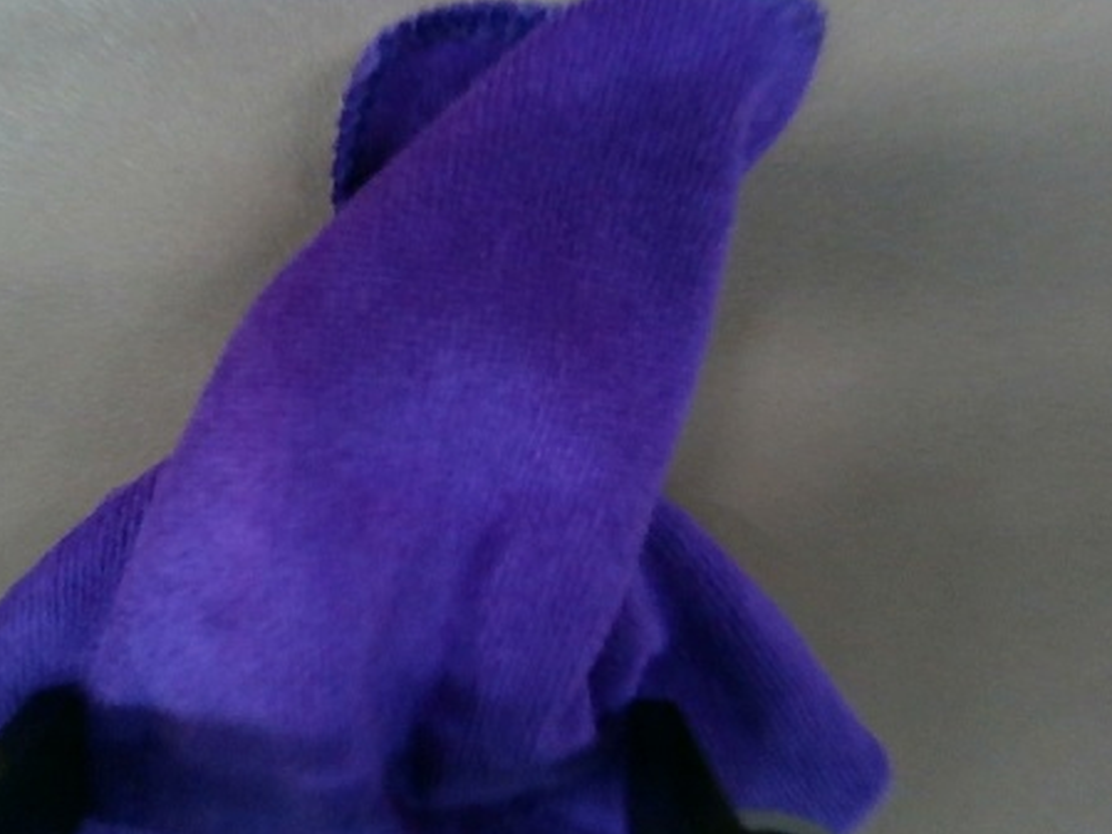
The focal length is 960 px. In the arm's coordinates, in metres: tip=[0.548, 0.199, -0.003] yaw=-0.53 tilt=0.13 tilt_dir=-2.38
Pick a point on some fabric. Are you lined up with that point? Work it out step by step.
Fabric: pixel (355, 790)
Spot straight below the gripper: (364, 721)
Offset right in the image ≈ 0.003 m
Offset up in the image ≈ 0.013 m (measured parallel to the ground, though from here the point appears below the landing spot)
Image right, in the arm's axes = (cos(yaw), sin(yaw)) = (cos(-0.53), sin(-0.53)) = (0.863, -0.506)
Image up, in the arm's axes = (-sin(yaw), cos(yaw)) = (0.506, 0.863)
Move = offset right × image right + offset up × image up = 0.003 × (0.863, -0.506) + 0.013 × (0.506, 0.863) = (0.009, 0.010) m
Target = tip + move = (0.548, 0.199) + (0.009, 0.010) = (0.557, 0.209) m
Length of the move = √(0.009² + 0.010²) = 0.013 m
Lined up (within 0.02 m)? 0.013 < 0.02, so yes
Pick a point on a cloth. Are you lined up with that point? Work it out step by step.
Cloth: pixel (494, 471)
Spot straight below the gripper: (364, 721)
Offset right in the image ≈ 0.020 m
Offset up in the image ≈ 0.056 m
Image right, in the arm's axes = (cos(yaw), sin(yaw)) = (cos(-0.53), sin(-0.53)) = (0.863, -0.506)
Image up, in the arm's axes = (-sin(yaw), cos(yaw)) = (0.506, 0.863)
Move = offset right × image right + offset up × image up = 0.020 × (0.863, -0.506) + 0.056 × (0.506, 0.863) = (0.046, 0.038) m
Target = tip + move = (0.548, 0.199) + (0.046, 0.038) = (0.594, 0.237) m
Length of the move = √(0.046² + 0.038²) = 0.060 m
Lined up (within 0.02 m)? 0.060 ≥ 0.02, so no
